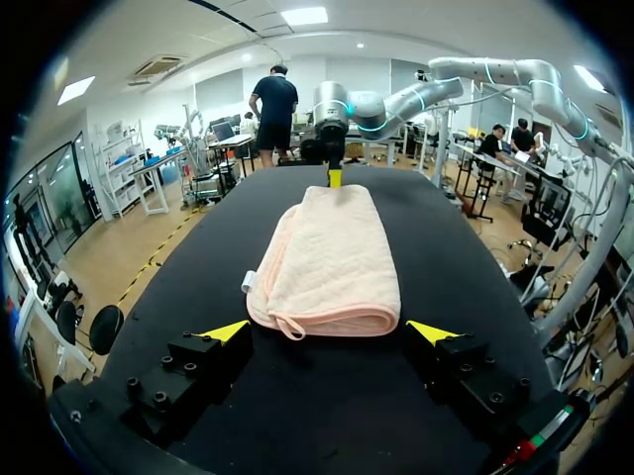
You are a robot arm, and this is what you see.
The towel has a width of 19.7 centimetres.
